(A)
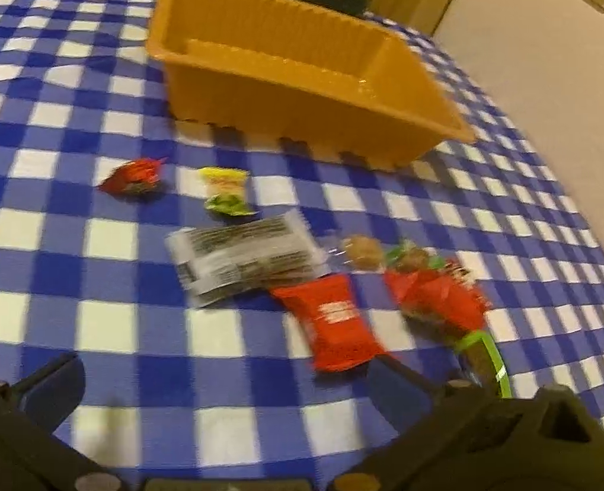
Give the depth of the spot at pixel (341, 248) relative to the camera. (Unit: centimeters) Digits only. 29.3
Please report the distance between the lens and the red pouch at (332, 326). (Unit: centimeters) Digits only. 22.2
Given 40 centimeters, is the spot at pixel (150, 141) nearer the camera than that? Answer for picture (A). yes
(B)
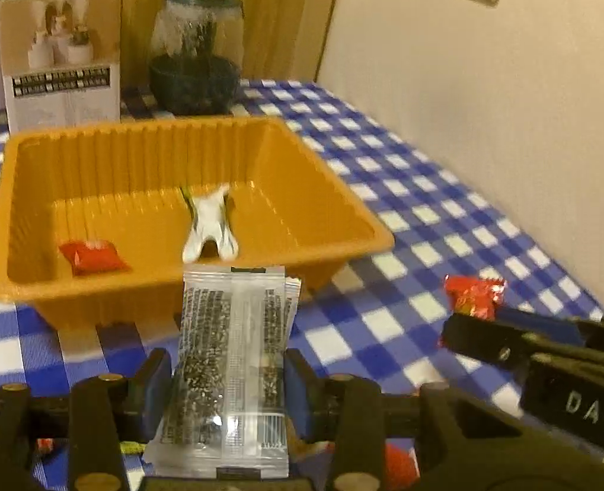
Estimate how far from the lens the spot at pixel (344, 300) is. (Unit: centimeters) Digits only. 35.9
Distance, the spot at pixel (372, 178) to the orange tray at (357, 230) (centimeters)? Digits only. 21.3
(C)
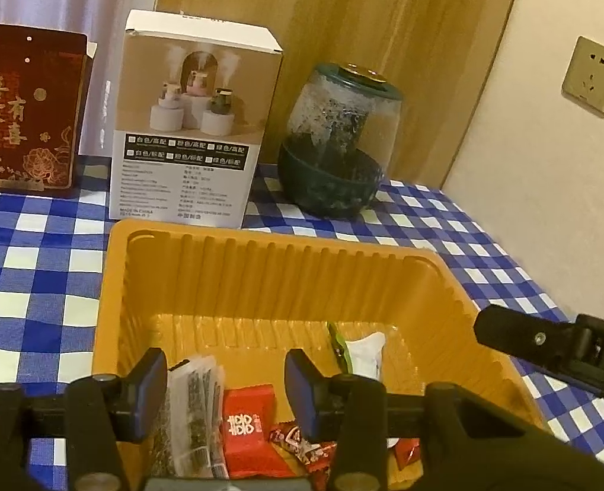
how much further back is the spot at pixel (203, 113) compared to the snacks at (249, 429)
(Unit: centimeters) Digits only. 13.1
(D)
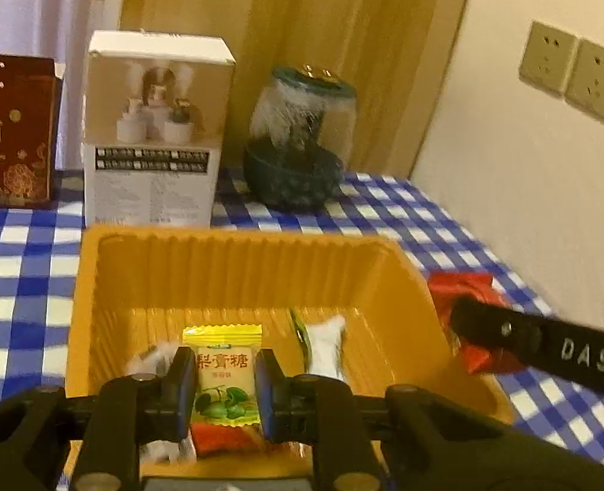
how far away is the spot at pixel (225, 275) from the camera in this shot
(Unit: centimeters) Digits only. 36.0
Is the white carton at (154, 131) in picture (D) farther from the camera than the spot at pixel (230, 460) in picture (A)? yes
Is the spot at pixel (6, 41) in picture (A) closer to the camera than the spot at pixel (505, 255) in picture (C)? yes
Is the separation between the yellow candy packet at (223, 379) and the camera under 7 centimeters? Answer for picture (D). no
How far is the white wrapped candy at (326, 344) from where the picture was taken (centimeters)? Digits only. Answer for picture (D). 33.5
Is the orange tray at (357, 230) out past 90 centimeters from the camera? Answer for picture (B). no
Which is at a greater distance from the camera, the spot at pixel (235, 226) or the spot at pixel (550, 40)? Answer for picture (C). spot at pixel (550, 40)
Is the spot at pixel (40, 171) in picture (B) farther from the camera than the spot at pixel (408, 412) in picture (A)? yes
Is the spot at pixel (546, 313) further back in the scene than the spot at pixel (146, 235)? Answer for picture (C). yes
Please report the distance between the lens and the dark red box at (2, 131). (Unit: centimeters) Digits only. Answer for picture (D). 34.6
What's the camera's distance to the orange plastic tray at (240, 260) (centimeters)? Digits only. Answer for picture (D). 36.0
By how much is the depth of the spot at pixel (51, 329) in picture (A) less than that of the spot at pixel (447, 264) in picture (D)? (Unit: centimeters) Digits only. 36.8
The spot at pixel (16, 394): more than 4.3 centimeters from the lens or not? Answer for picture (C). yes
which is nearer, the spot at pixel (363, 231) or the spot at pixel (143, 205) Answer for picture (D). spot at pixel (143, 205)
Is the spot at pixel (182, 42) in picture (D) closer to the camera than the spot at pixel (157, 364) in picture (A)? no
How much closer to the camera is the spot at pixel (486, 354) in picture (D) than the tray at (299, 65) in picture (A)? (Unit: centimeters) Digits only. 28.2
